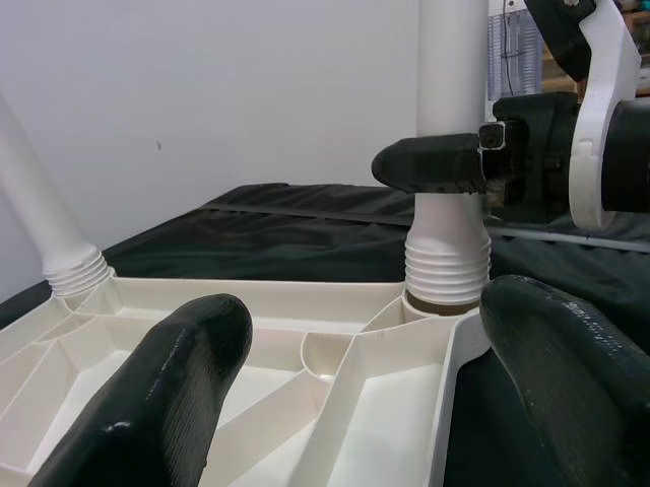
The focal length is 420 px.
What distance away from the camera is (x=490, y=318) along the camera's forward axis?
0.316 ft

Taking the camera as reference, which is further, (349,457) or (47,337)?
(47,337)

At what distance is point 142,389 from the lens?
0.062 m

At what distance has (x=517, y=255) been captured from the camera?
0.343m

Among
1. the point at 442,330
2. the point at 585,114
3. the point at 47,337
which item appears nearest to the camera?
the point at 585,114

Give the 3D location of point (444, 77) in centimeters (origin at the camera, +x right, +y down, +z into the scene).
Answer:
(6.2, -8.8, 21.7)

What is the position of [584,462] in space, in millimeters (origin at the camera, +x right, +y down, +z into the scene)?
(41, 35, 66)

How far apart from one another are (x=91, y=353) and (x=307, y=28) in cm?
70.4

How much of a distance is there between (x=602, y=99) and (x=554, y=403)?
0.463 feet

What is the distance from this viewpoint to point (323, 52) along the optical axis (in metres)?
0.818

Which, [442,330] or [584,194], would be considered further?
[442,330]

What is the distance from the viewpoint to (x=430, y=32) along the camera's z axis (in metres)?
0.218

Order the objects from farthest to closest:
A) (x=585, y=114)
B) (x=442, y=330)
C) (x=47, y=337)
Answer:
(x=47, y=337) > (x=442, y=330) > (x=585, y=114)

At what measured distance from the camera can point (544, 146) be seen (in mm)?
178

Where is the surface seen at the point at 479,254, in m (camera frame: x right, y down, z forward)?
(0.093, 0.006, 0.250)

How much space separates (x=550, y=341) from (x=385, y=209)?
40.2 centimetres

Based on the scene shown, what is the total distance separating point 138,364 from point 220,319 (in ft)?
0.068

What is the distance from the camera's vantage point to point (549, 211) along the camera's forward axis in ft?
0.616

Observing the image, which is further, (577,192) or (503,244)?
(503,244)

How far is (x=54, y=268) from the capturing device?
0.342 metres

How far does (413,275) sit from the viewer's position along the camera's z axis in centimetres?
26.8

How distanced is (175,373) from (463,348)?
0.195 m

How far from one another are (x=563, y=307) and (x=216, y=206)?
58.5cm
